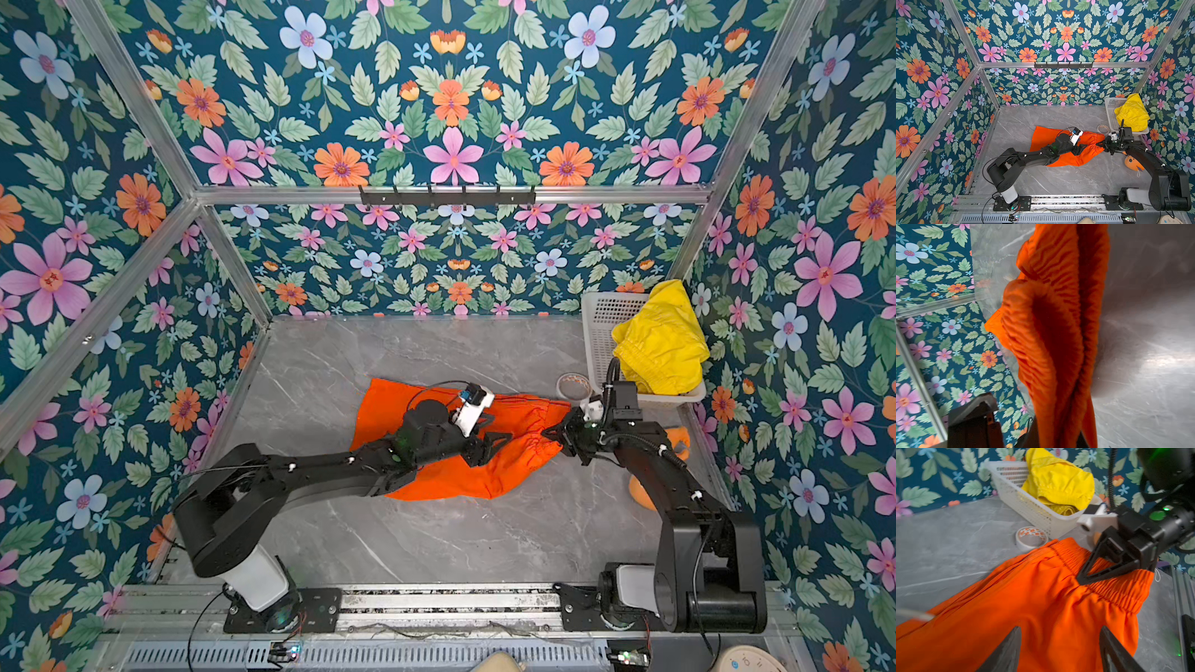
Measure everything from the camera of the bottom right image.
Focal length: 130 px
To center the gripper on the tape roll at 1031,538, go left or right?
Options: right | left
left
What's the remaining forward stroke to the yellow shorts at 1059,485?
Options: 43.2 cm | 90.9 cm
43.2 cm
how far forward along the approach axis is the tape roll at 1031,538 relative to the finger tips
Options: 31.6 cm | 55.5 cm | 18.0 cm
31.6 cm
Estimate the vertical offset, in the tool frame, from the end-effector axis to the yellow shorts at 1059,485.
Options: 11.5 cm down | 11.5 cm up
11.5 cm up
